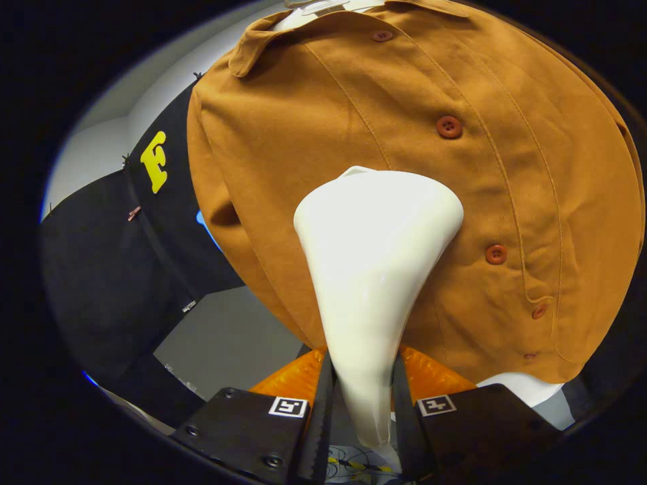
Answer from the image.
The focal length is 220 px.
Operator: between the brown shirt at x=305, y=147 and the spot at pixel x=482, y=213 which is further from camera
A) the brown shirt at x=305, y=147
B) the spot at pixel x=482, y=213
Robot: A
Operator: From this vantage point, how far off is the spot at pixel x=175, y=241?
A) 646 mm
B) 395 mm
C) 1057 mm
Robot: C
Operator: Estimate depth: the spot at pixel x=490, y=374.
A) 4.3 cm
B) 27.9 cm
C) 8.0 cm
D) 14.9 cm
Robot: D
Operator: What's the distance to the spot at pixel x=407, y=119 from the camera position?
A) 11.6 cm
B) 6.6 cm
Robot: A
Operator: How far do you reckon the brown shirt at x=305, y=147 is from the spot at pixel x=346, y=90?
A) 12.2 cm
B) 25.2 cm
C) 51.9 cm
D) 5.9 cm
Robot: D
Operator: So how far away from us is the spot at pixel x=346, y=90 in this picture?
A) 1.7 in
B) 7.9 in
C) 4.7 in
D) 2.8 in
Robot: C
